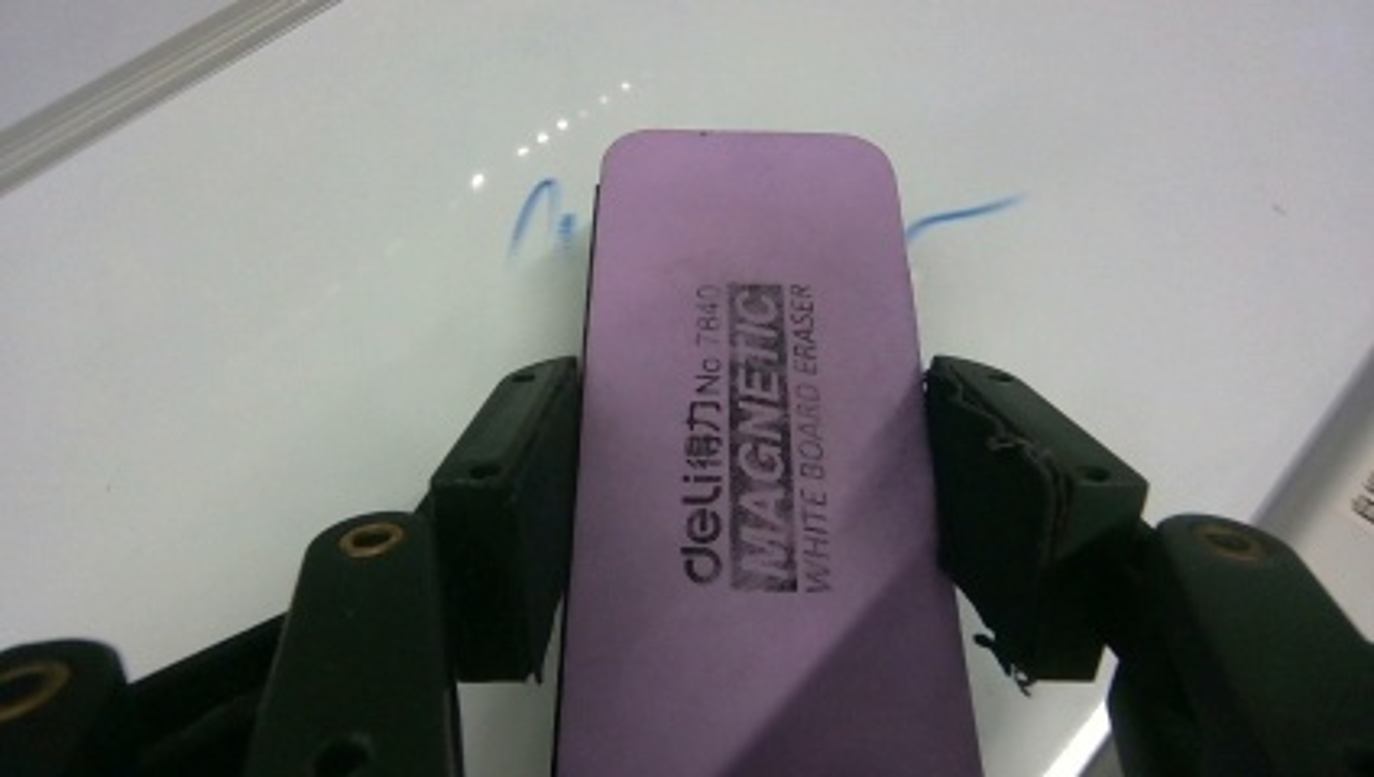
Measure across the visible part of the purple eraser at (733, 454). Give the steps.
Real span ≈ 4.4 cm
Edge pixels: (581, 454), (928, 454)
Span in pixels = 928 - 581 = 347 px
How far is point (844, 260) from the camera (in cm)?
10.1
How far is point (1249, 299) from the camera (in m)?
0.141
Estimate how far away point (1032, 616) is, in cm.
7.0
